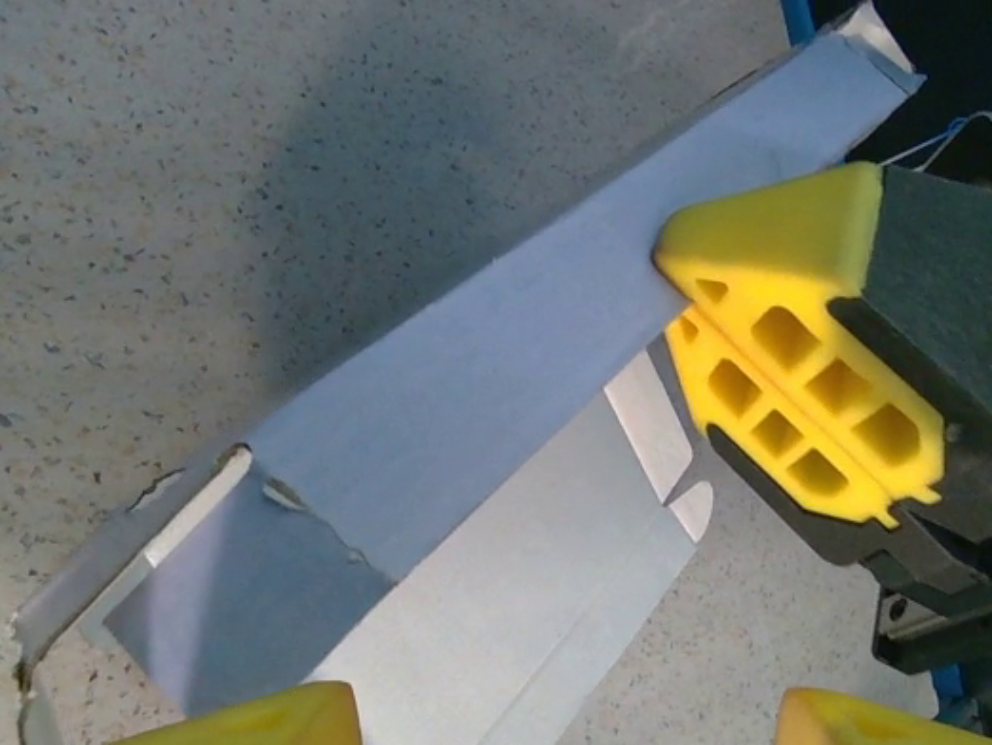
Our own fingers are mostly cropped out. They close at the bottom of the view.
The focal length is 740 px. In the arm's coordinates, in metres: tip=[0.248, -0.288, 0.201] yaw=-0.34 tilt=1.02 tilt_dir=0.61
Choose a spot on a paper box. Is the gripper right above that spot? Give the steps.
Paper box: at (462, 400)
Going straight down, the gripper lands at: (145, 695)
Error right in the picture: about -0.008 m (as if seen from straight overhead; perspective puts the point's pixel right of the landing spot)
Error up in the picture: about 0.046 m
Picture right, in the arm's axes = (cos(yaw), sin(yaw)) = (cos(-0.34), sin(-0.34)) = (0.943, -0.333)
Picture up, in the arm's axes = (-sin(yaw), cos(yaw)) = (0.333, 0.943)
Move = error right * picture right + error up * picture up = -0.008 * (0.943, -0.333) + 0.046 * (0.333, 0.943) = (0.008, 0.046) m
Target = tip + move = (0.248, -0.288) + (0.008, 0.046) = (0.256, -0.242) m
Distance to move = sqrt(0.008^2 + 0.046^2) = 0.047 m
Lined up (within 0.02 m)? 0.047 >= 0.02, so no
